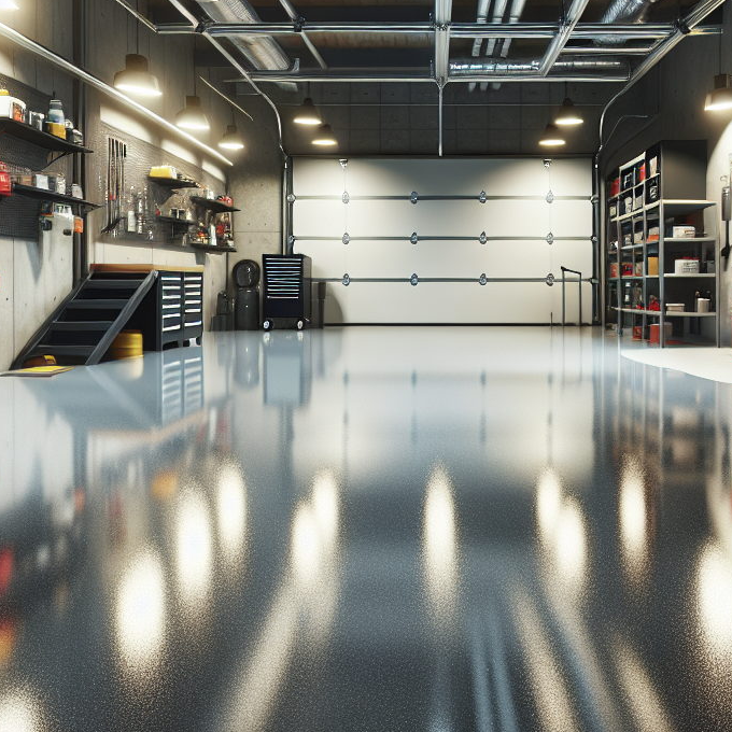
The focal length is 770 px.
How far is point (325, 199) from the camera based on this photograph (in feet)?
42.6

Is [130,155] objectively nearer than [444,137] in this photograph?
Yes

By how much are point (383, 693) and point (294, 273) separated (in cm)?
1107

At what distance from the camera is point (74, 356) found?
6.73 metres

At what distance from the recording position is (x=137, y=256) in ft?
29.5

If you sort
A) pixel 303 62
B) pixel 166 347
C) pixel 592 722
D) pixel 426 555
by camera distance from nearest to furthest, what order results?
pixel 592 722, pixel 426 555, pixel 166 347, pixel 303 62

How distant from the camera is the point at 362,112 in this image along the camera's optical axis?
42.3 feet

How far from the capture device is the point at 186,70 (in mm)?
10583

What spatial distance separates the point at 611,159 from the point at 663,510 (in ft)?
36.1

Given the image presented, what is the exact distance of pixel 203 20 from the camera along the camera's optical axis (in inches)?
316

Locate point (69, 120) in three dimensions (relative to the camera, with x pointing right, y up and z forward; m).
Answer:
(-2.69, 2.25, 7.15)

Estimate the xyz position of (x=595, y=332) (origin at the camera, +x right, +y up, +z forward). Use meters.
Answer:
(3.55, 0.52, 11.54)

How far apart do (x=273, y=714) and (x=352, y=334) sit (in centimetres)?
1028

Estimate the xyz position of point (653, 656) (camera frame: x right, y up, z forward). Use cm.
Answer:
(51, -51, 134)

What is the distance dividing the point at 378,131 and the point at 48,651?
40.5 ft

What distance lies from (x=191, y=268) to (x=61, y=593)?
7337 millimetres

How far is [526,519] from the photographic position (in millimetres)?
2129

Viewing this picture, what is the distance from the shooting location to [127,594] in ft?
5.60

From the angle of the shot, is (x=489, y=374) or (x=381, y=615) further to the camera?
(x=489, y=374)

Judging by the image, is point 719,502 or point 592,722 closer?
point 592,722

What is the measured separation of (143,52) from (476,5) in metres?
3.88

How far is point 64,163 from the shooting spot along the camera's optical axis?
708 cm

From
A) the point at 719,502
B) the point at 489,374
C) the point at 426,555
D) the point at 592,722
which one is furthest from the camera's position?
the point at 489,374
